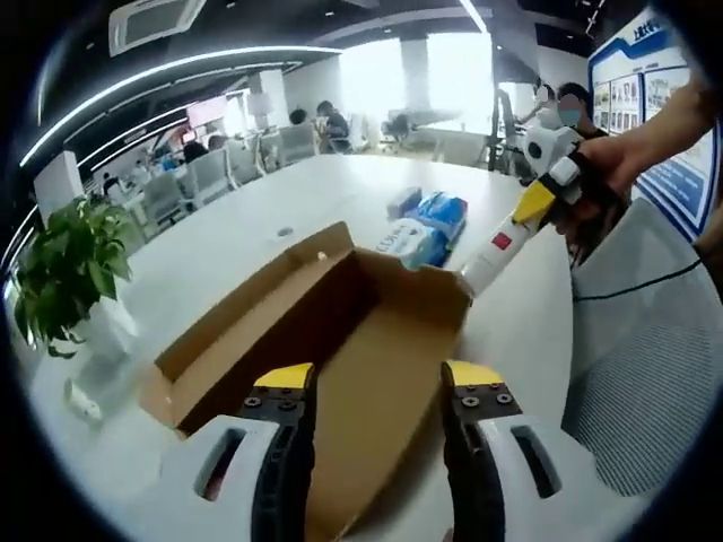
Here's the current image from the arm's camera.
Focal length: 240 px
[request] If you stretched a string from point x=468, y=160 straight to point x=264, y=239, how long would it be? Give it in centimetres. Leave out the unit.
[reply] 220.9
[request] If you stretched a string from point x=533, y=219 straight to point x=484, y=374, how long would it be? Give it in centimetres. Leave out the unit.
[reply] 16.0
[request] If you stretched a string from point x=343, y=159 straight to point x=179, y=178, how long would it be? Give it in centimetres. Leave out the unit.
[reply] 240.4
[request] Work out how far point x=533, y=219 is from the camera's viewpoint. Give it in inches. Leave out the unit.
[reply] 7.1
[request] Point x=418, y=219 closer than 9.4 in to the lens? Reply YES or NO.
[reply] NO
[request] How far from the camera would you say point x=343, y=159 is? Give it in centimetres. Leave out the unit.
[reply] 106.3
